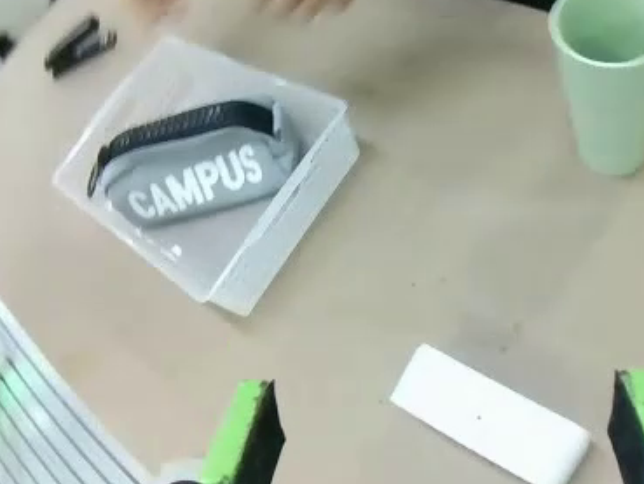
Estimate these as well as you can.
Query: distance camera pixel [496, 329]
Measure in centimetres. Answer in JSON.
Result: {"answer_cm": 48.2}
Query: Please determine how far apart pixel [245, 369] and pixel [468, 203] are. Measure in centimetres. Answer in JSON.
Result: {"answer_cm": 24.9}
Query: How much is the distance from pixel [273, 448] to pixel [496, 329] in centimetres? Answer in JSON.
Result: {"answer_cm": 36.9}
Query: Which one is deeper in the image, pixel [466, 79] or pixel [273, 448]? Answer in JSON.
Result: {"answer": "pixel [466, 79]"}
